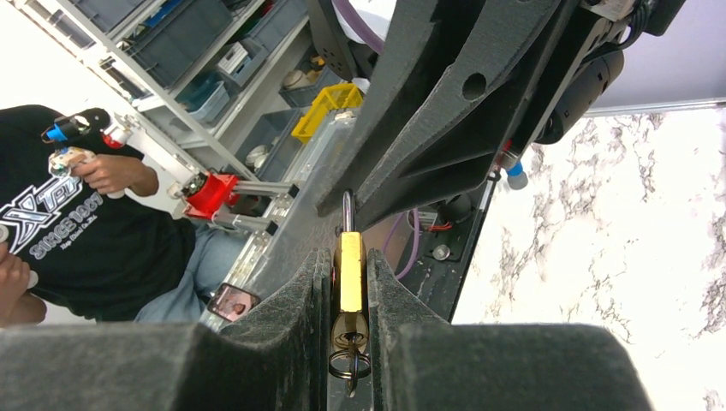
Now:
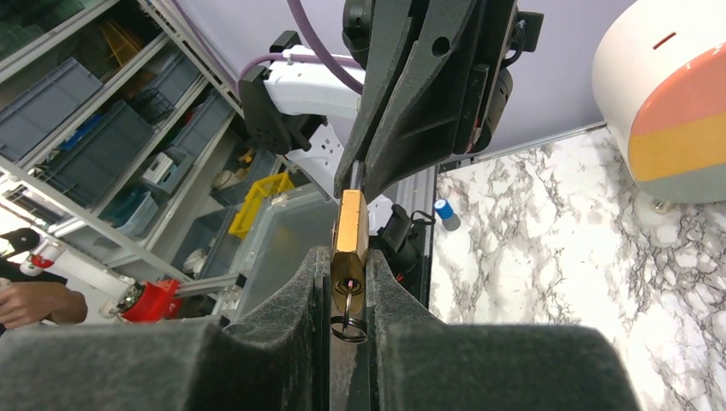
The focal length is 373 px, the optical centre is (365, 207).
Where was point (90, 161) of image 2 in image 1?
[171, 41]
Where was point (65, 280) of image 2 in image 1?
[142, 155]
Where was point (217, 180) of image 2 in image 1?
[287, 78]
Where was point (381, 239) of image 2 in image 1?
hidden
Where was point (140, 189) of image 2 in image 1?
[214, 78]
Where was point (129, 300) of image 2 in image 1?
[193, 187]
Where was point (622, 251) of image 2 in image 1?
[710, 260]
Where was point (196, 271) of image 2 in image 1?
[257, 166]
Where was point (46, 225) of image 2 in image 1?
[131, 98]
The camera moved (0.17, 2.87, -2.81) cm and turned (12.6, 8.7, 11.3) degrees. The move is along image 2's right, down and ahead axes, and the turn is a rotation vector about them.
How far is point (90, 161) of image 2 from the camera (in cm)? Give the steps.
Match in image 1: (171, 41)
Lens distortion: small
Without the rotation = (171, 41) rotated by (-12.6, -8.7, -11.3) degrees = (85, 167)
Parallax in y = 167 - 161 = 6 px, too small to triangulate
Estimated depth: about 177.0 cm
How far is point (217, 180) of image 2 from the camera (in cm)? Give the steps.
Match in image 1: (287, 78)
Lens distortion: small
Without the rotation = (287, 78) rotated by (-12.6, -8.7, -11.3) degrees = (214, 183)
Parallax in x = 214 - 217 = -3 px, too small to triangulate
Estimated depth: about 294.4 cm
